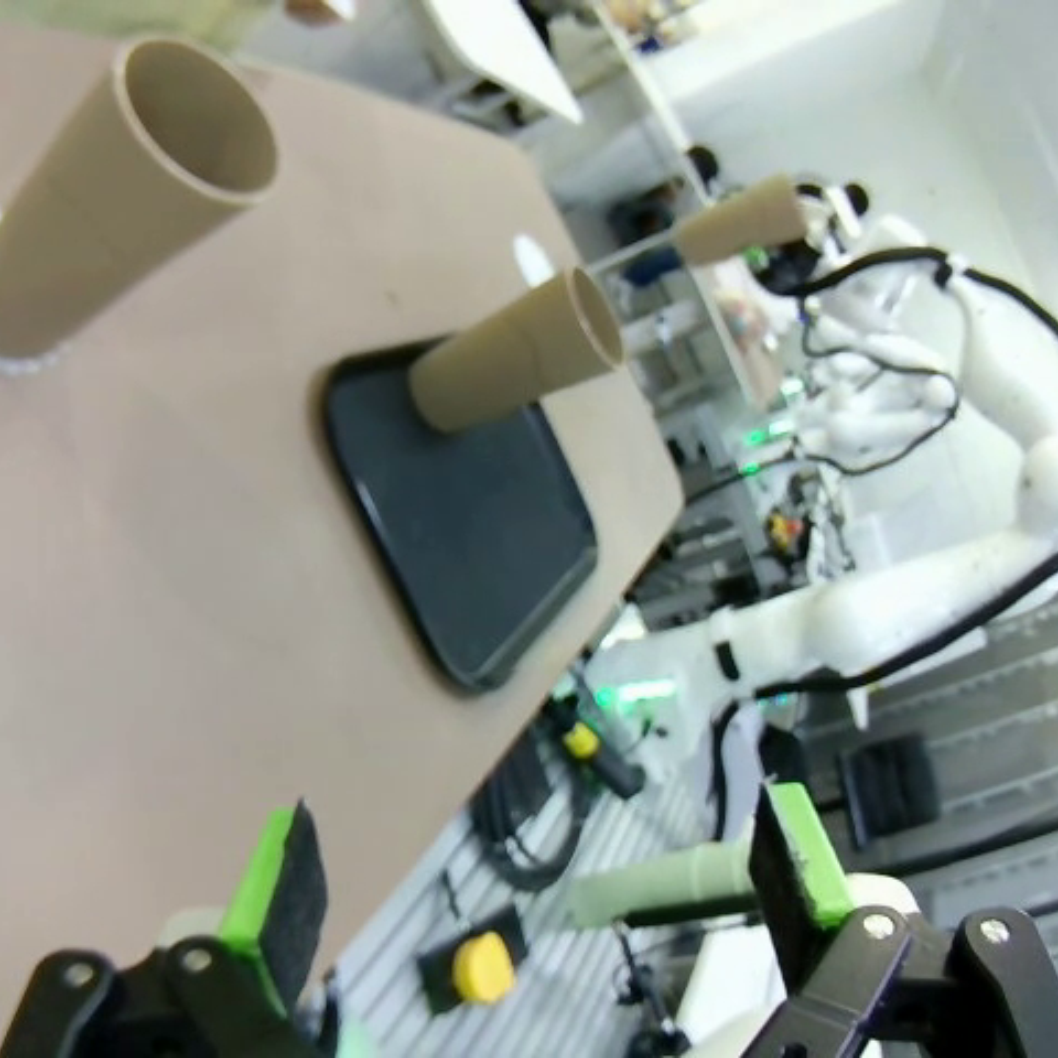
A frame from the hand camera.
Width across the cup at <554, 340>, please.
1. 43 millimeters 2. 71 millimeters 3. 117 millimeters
2
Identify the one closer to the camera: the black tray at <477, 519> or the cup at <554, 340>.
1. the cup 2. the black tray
1
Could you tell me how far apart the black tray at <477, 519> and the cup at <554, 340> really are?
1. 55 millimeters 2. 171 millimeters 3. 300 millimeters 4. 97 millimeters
2
